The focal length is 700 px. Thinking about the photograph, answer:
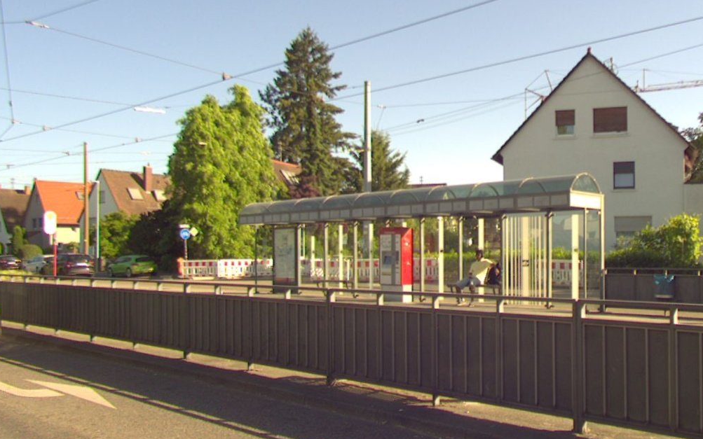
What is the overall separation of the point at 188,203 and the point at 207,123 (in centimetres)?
539

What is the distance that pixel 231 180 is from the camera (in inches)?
1891

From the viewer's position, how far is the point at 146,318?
995 centimetres

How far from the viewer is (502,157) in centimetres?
3677

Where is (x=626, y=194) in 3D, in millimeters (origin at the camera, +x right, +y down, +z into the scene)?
(13933, -1232, 34026)

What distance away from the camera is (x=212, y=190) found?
46040 mm

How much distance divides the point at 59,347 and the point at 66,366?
1616 mm

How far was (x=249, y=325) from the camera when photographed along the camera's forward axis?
7.98 metres

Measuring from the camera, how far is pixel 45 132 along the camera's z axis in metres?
22.8

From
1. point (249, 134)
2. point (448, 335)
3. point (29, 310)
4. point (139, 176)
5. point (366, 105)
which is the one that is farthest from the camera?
point (139, 176)

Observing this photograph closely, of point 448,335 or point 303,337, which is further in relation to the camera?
point 303,337

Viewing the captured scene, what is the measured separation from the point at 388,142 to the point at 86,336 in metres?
56.3

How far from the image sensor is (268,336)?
773cm

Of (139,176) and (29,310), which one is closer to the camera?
(29,310)

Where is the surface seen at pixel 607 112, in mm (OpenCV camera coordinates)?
(13151, -5374, 34670)

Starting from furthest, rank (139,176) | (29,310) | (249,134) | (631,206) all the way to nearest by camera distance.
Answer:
(139,176) → (249,134) → (631,206) → (29,310)

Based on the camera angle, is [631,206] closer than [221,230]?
Yes

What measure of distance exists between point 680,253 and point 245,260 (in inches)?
1172

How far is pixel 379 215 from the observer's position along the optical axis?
18.4m

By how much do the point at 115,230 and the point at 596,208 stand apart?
5651 cm

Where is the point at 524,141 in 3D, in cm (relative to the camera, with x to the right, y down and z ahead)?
(919, -402, 3632)

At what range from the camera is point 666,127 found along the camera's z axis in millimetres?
33328

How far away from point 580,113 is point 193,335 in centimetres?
3034
